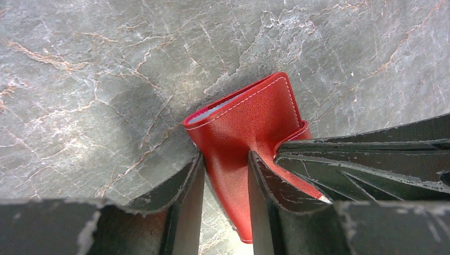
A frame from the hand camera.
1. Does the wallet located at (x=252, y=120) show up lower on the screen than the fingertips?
No.
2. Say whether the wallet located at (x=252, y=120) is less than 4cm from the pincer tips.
Yes.
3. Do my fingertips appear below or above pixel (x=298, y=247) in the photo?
Above.
